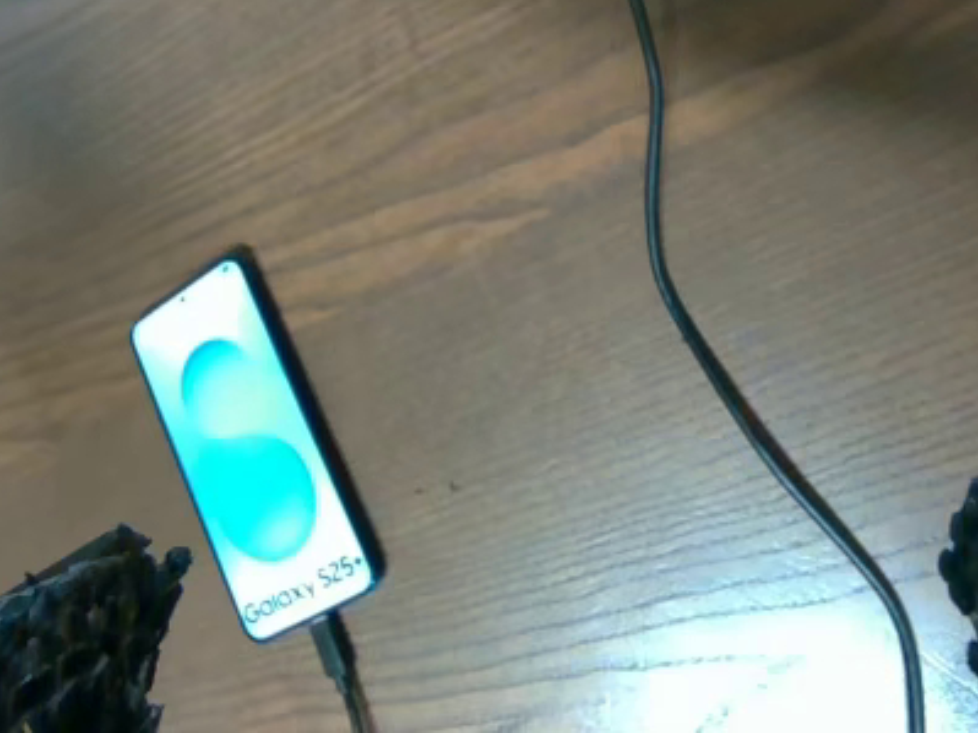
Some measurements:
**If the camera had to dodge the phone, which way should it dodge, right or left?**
right

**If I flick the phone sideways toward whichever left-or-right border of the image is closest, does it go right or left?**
left

